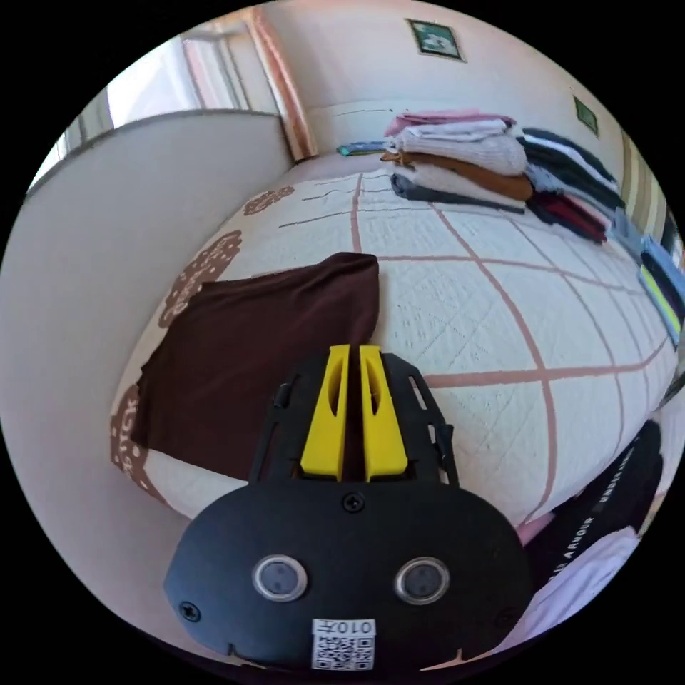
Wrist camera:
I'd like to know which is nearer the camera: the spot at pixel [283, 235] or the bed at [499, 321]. The bed at [499, 321]
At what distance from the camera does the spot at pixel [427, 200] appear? Around 41.8 cm
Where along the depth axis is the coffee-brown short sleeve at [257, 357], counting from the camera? Around 23.5 cm
